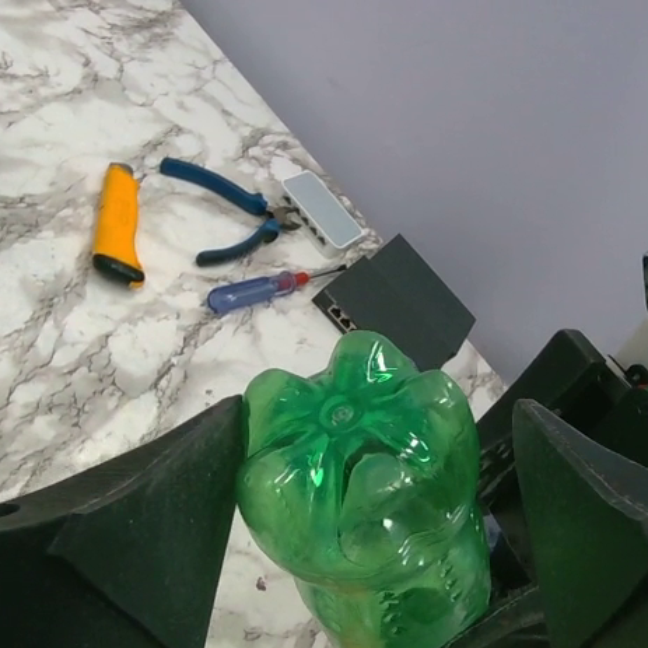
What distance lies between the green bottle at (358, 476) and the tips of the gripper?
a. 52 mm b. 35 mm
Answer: b
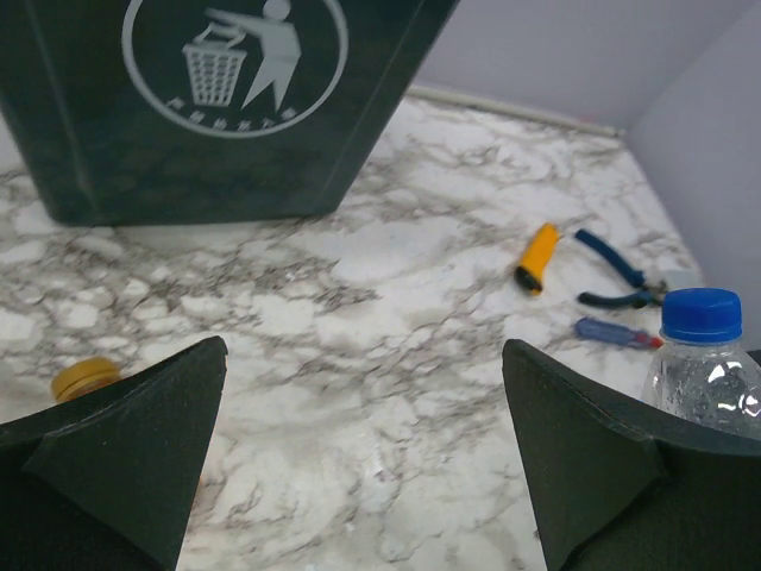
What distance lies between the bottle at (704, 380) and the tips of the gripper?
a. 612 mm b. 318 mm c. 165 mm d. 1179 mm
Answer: c
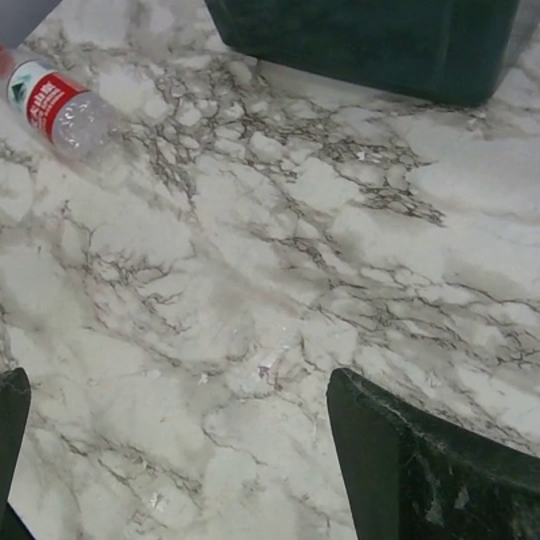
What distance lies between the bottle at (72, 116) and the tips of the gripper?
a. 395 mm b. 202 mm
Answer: a
